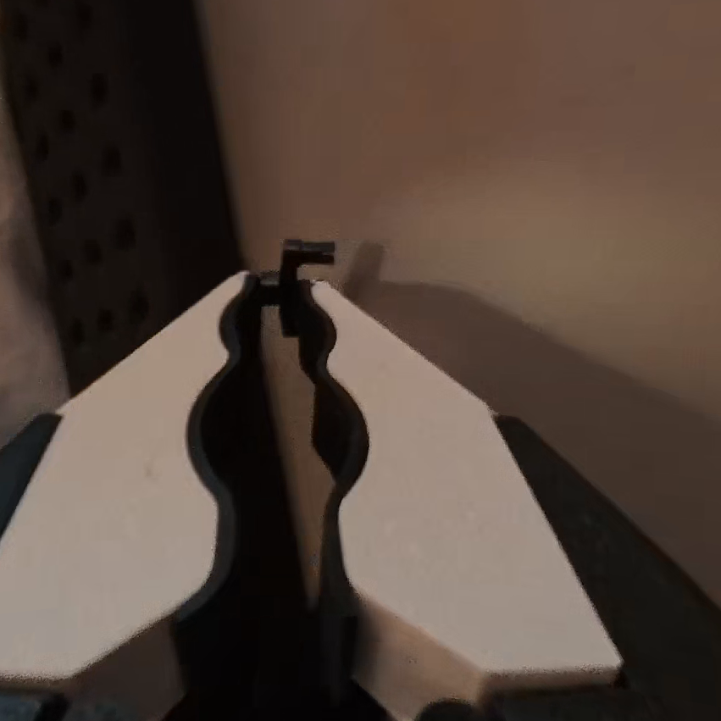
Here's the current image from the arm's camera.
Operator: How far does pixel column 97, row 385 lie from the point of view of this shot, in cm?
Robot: 9.7 centimeters.
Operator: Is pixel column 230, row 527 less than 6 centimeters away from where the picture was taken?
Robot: Nope.
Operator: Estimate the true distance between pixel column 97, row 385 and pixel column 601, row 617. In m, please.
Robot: 0.071 meters.
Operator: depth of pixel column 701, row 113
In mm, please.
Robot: 104 millimeters.
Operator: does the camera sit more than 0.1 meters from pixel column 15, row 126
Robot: Yep.
